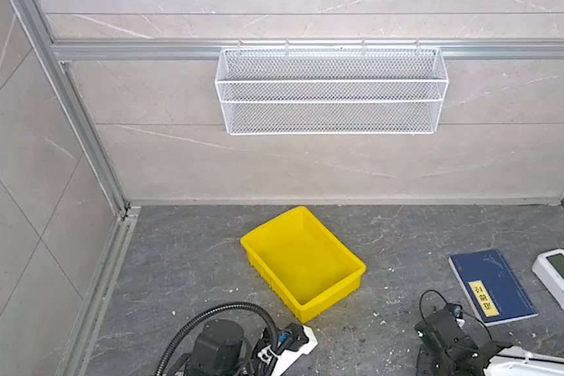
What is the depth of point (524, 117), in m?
1.089
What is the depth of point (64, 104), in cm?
100.7
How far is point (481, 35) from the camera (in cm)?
93.5
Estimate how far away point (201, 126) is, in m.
1.087
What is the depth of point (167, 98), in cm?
103.8
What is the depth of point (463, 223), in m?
1.195
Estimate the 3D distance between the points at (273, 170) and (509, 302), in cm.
63.9
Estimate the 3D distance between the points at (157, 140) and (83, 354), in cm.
50.3
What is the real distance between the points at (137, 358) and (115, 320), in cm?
10.8
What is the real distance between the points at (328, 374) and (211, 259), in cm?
40.2
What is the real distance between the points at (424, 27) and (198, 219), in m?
0.692
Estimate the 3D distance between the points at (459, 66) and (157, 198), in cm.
81.8
